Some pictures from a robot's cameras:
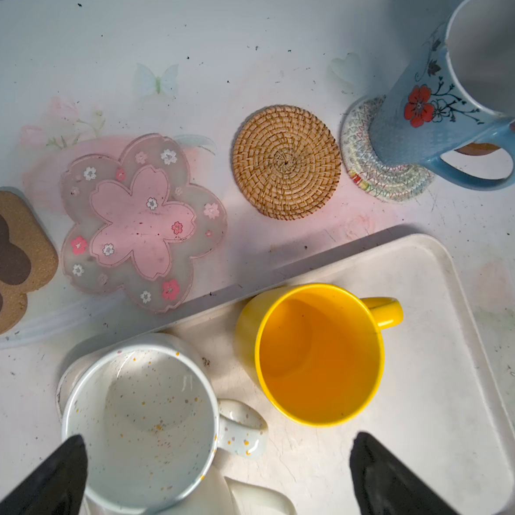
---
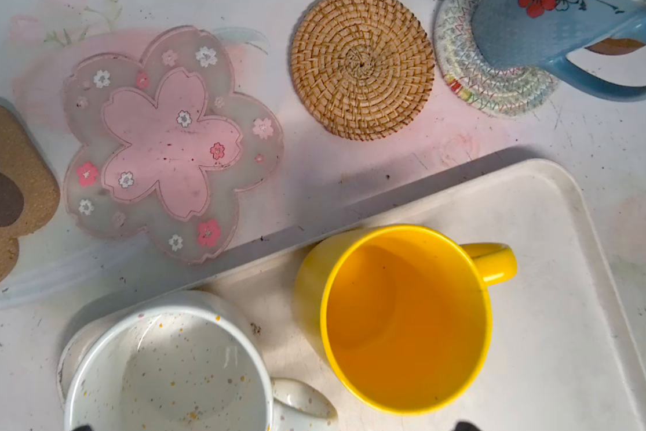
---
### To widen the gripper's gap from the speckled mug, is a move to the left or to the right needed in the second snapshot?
Right.

